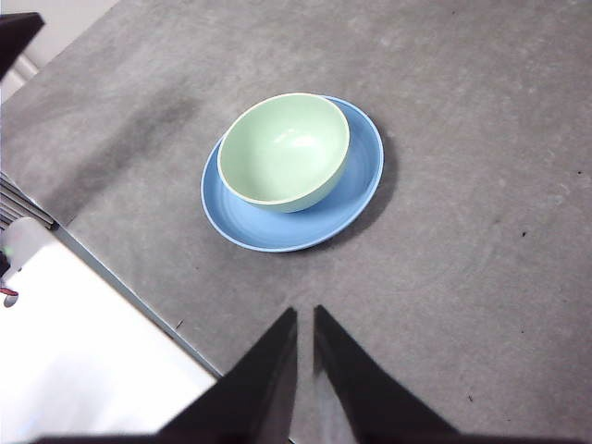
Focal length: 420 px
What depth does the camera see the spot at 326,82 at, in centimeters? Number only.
51.7
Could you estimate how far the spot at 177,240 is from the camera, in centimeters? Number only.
46.1
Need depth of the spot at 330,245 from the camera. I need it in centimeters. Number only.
40.8
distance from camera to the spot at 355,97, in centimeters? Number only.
49.3
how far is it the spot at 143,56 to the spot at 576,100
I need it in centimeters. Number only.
58.0
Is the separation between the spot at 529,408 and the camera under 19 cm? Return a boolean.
False
